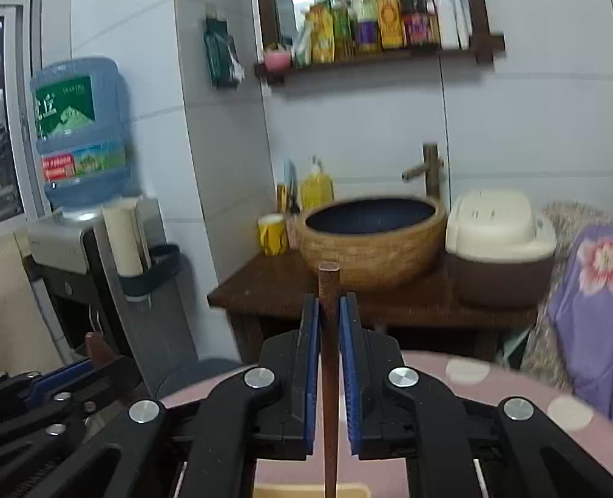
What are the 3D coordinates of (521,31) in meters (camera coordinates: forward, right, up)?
(0.804, 0.614, 0.613)

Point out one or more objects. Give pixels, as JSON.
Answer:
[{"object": "chopstick", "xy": [328, 426]}]

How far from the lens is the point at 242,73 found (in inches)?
36.78

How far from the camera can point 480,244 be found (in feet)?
2.056

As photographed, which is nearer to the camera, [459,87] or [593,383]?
[593,383]

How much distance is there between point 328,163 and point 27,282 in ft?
3.408

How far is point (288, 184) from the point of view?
122.3cm

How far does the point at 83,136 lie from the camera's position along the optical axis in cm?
76.9

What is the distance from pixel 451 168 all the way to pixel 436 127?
13.2 centimetres

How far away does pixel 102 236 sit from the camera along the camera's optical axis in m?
0.805

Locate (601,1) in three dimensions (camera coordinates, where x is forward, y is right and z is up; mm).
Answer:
(649, 871, 707)

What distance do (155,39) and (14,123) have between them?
524 millimetres

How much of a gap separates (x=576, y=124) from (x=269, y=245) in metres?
1.023

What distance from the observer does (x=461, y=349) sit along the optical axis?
785 mm

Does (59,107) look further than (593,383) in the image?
Yes

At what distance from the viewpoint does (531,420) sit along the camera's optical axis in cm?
6.3

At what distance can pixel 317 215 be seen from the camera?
40.22 inches

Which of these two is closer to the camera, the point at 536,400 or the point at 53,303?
the point at 536,400
